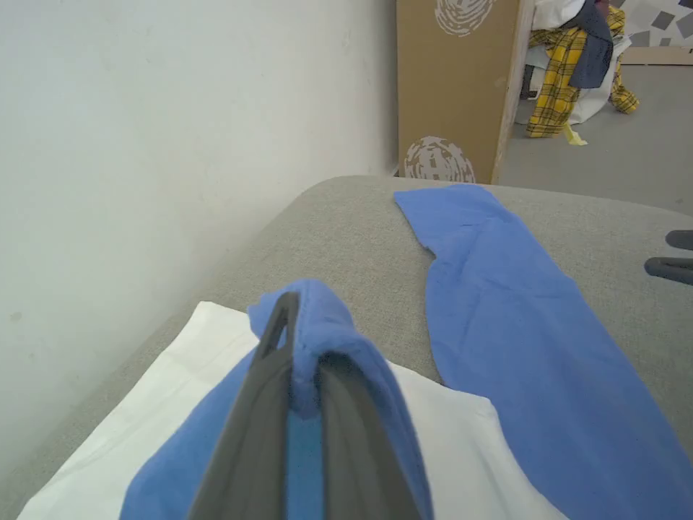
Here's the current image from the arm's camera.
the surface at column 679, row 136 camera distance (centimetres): 129.9
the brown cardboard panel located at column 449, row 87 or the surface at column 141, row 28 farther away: brown cardboard panel located at column 449, row 87
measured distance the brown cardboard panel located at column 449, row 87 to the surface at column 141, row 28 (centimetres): 67.1
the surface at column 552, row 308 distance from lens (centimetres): 29.1
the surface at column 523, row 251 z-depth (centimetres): 34.7
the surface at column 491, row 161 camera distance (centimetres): 89.7
